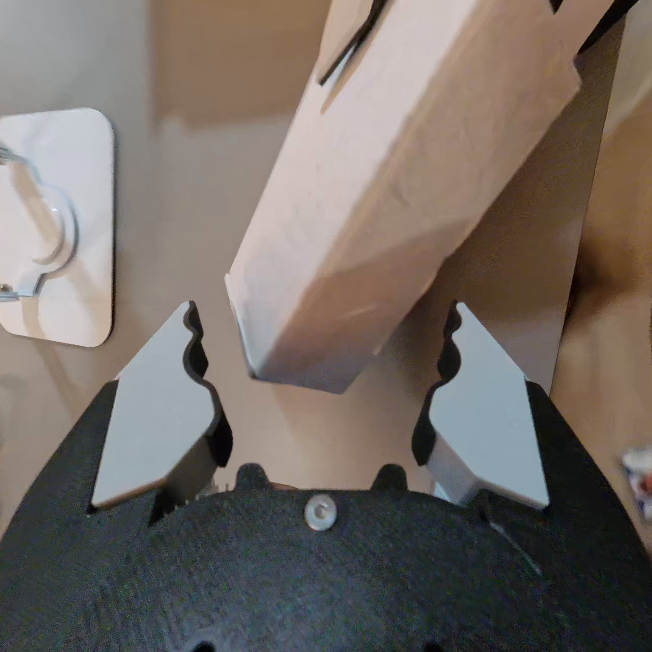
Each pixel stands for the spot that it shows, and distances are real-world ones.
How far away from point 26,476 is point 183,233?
353 mm

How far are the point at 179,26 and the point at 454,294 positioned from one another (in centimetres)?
31.4

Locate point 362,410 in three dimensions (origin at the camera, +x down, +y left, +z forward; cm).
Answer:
(6.7, -2.9, 21.7)

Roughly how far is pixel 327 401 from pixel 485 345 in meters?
0.148

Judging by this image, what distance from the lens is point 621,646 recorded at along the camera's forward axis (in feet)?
0.130

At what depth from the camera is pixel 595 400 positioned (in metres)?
0.240

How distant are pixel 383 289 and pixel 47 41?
421mm

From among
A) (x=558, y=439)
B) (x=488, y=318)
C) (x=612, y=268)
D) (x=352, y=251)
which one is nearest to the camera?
(x=558, y=439)

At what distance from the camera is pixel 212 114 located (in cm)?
22.9

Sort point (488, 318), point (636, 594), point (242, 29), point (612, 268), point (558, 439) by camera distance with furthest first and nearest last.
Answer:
1. point (612, 268)
2. point (242, 29)
3. point (488, 318)
4. point (558, 439)
5. point (636, 594)

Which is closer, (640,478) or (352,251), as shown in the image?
(352,251)

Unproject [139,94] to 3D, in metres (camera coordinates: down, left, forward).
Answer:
(-0.207, 0.167, 0.245)

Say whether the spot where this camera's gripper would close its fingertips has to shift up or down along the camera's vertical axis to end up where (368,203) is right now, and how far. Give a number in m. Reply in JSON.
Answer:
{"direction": "up", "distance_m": 0.025}

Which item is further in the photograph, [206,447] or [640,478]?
[640,478]

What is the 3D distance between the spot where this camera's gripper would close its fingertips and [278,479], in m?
0.177

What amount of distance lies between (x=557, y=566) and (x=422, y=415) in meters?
0.037

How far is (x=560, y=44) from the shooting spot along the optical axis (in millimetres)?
80

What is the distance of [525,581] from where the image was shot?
0.139 feet

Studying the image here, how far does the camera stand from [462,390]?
81 mm

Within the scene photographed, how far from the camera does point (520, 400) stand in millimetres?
78

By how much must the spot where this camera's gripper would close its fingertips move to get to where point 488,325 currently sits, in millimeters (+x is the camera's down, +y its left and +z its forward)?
(14, -113, 37)

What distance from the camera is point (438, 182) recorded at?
92mm

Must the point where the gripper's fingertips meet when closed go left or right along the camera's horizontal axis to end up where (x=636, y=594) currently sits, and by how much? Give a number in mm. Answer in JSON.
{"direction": "right", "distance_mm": 50}

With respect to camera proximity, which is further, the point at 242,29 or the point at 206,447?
the point at 242,29

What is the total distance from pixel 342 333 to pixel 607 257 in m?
0.276

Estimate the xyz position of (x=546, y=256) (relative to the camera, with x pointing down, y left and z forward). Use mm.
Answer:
(-45, -143, 178)

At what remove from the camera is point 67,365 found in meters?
0.294
